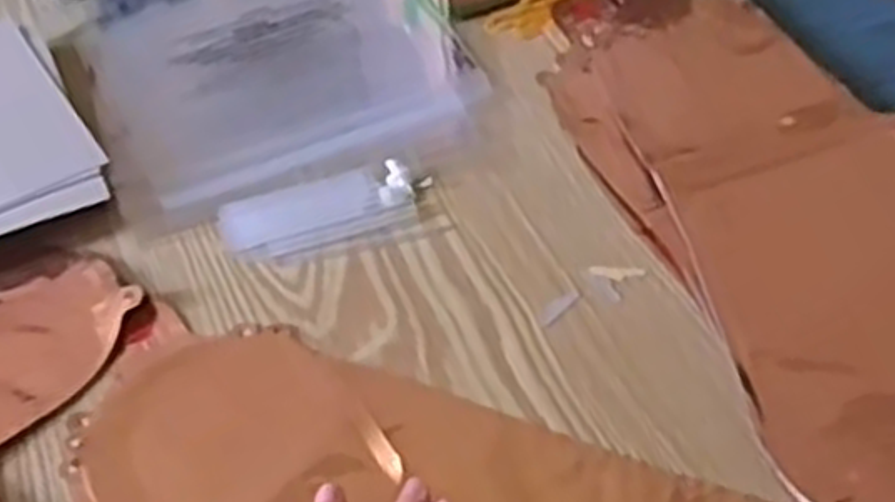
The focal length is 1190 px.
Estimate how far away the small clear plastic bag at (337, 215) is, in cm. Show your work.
Edge pixels: (222, 239), (434, 180)
True size ≈ 11.5 cm
Size in the image = √((434 − 222)² + (239 − 180)²) = 220 px
Depth = focal length × true size ÷ size in the image = 1190 × 11.5 ÷ 220 = 62.2 cm
